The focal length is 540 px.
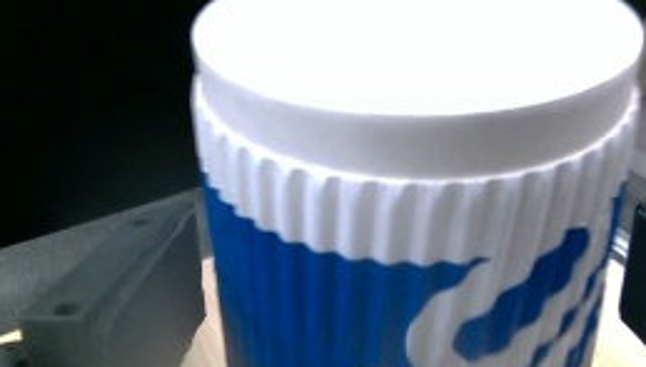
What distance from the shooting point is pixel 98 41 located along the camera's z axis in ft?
3.007

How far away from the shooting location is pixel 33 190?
3.353 feet

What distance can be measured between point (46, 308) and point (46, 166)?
1041 mm

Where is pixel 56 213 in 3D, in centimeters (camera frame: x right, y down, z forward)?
(-50.2, 5.7, 105.9)

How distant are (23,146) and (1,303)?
769 mm

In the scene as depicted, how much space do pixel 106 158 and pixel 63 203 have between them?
123mm

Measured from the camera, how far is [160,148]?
1058 millimetres

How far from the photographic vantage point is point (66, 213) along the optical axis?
106.5 centimetres

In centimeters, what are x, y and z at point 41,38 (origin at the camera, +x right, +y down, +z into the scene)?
(-44.1, -22.8, 88.9)

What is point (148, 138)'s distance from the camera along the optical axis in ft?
3.410

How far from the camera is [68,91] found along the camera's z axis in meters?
0.946

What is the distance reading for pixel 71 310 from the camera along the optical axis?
0.070m

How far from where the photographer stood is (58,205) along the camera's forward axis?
105.2 centimetres

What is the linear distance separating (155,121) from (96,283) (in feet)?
3.282

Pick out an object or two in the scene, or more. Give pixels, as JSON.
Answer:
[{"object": "blue-and-white cup", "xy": [415, 260]}]
